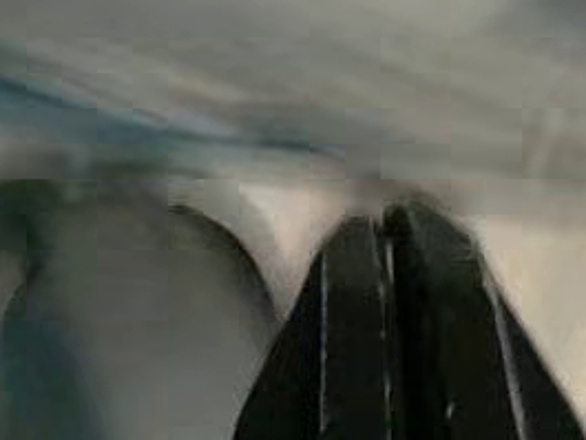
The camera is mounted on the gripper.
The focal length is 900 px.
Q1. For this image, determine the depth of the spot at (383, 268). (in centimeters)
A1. Around 9.0 cm

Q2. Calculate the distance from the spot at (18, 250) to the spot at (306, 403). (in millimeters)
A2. Around 164 mm

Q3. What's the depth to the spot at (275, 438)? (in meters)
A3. Around 0.076 m

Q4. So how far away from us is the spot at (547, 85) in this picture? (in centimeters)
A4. Around 18.6 cm

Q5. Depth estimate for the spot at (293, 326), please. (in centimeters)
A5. Around 8.7 cm

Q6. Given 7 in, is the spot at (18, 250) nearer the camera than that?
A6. No

